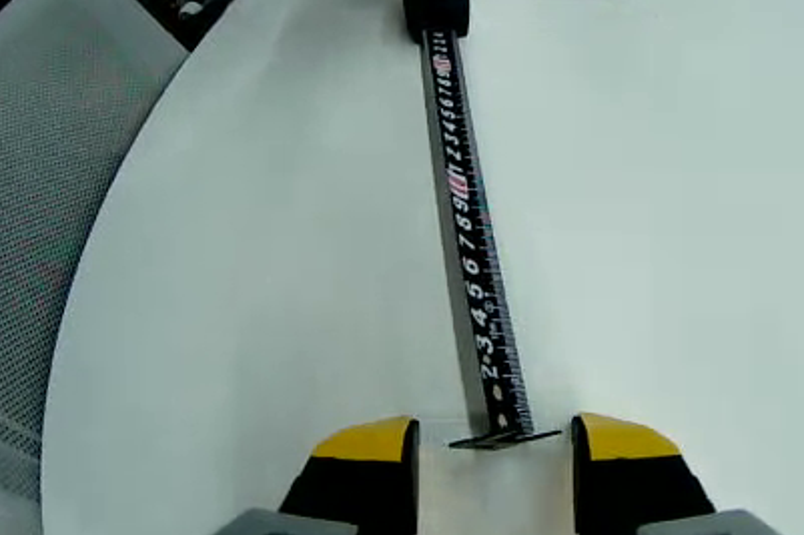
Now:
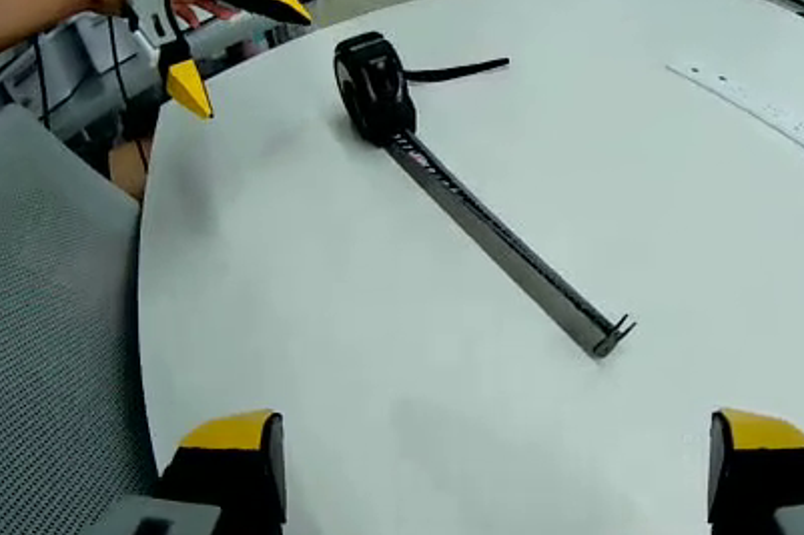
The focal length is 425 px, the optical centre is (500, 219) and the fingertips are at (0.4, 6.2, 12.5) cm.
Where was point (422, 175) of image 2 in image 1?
[432, 84]
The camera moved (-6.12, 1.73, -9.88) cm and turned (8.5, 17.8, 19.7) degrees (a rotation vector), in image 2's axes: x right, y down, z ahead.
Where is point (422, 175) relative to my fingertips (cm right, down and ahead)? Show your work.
Same point in image 1: (432, 84)
Lens distortion: small
Corrected for the turn = (432, 84) rotated by (-8.5, -17.8, -19.7) degrees = (255, 195)
Parallax in x = 255 - 422 = -167 px
Pixels from centre = 255 - 500 = -245 px
Depth = (focal length * move right - pixels from centre * move ahead) / parallax = (425 * (-6.12) - (-245) * (-9.88)) / (-167) = (-2601 - 2420.6) / (-167) = -5021.6 / (-167) = 30.1 cm
Right of the camera ≈ -5.7 cm
Down from the camera ≈ -3.2 cm
Offset = (right, down, depth) - fingertips = (-5.7, -3.2, 30.1) - (0.4, 6.2, 12.5) = (-6.1, -9.4, 17.6) cm
Between the fingers? no
